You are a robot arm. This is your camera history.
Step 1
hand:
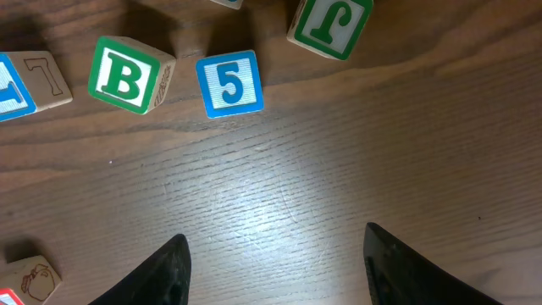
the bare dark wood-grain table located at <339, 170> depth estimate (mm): 192
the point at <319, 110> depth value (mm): 176
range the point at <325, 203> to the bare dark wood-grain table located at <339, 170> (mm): 28
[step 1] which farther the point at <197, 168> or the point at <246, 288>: point at <246, 288>
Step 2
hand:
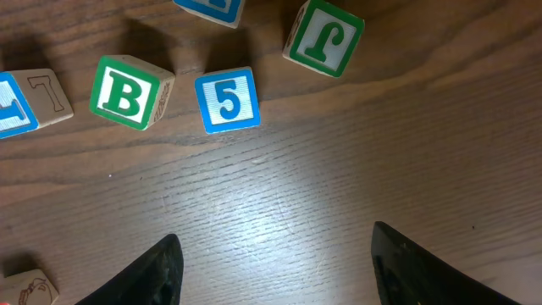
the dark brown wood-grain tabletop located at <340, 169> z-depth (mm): 193
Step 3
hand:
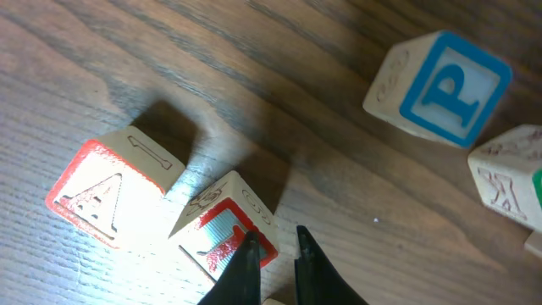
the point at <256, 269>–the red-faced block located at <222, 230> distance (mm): 21
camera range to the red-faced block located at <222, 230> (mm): 94
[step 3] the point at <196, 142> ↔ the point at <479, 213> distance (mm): 140
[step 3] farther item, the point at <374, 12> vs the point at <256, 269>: point at <374, 12>
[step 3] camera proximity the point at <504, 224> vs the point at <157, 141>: point at <157, 141>
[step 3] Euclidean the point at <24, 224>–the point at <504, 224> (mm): 226
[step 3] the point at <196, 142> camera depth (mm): 117
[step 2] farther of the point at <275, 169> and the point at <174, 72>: point at <275, 169>
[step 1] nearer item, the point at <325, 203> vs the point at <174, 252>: point at <174, 252>
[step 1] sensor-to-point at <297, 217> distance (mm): 205
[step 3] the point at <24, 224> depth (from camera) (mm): 120
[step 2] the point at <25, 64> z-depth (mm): 157
